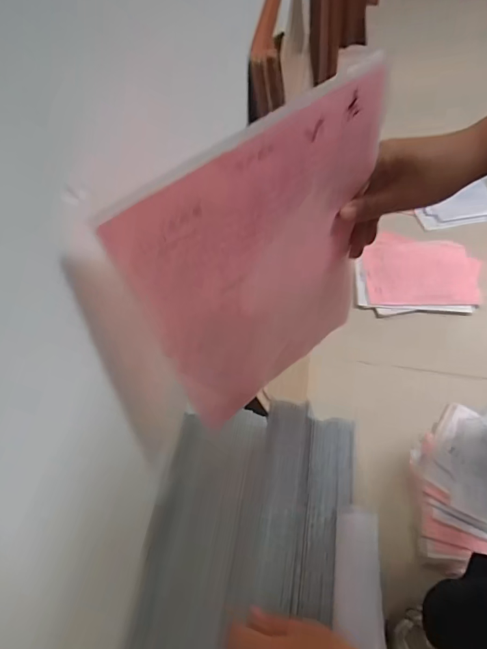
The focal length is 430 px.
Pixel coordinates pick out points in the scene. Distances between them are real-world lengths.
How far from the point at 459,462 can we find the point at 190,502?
0.66m

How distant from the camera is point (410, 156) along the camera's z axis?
1.103ft

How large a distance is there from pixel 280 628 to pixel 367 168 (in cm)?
37.7

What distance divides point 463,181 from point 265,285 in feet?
0.59

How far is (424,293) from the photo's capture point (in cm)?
123.7

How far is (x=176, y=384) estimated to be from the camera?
0.34m

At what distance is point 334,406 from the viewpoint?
104.4 centimetres

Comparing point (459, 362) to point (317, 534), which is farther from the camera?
point (459, 362)

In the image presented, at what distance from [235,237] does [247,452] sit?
336 mm

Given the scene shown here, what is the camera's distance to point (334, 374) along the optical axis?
106.7 centimetres

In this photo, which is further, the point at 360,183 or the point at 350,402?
the point at 350,402

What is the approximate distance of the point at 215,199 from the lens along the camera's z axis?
249 mm

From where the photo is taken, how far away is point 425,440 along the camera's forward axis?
94.5 centimetres

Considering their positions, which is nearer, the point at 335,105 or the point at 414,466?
the point at 335,105

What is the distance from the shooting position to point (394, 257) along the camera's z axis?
1203 mm

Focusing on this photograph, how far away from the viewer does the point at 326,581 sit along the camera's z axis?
40.4cm

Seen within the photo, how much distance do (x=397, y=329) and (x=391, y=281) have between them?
0.18 meters

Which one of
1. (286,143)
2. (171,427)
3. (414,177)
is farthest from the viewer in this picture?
(171,427)

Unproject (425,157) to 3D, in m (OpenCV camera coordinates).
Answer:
(0.144, -0.132, 0.340)

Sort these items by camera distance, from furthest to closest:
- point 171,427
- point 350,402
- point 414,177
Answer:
point 350,402 → point 171,427 → point 414,177

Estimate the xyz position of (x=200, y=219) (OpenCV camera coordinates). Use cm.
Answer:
(-2.5, -6.1, 25.1)

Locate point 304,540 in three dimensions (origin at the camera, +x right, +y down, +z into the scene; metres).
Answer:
(0.060, 0.213, 0.425)

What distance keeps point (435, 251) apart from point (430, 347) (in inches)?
11.91
